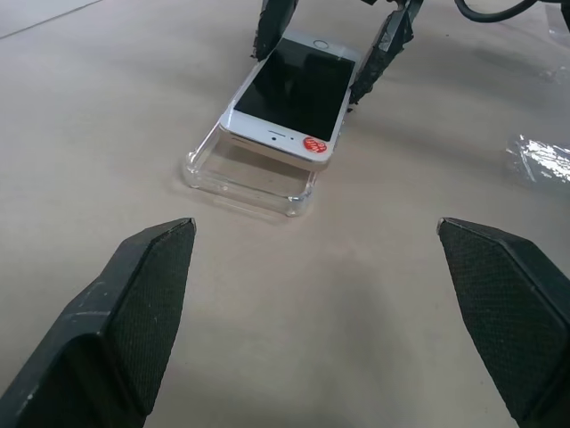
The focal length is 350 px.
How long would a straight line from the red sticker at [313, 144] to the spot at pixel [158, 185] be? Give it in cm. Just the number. 7.0
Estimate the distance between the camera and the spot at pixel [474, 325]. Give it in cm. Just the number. 8.1
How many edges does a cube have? A cube has twelve edges.
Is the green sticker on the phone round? The sticker is red, not green.
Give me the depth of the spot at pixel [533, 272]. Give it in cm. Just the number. 6.6
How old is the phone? I can't tell the phone's age from a photo.
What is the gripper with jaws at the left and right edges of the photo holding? It isn't holding anything; its jaws are open and empty.
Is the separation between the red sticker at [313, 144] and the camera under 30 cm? Yes.
